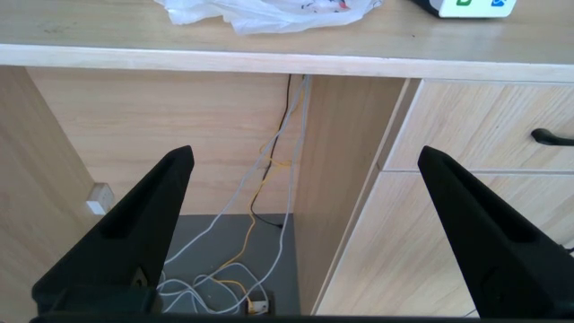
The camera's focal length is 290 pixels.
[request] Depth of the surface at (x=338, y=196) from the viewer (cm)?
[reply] ~56.0 centimeters
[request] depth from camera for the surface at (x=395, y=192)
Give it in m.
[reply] ~0.422 meters
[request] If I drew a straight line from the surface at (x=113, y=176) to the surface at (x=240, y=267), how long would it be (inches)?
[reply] ~22.5 inches
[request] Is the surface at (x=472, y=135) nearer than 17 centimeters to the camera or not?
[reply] no
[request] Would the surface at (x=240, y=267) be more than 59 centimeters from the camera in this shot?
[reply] yes
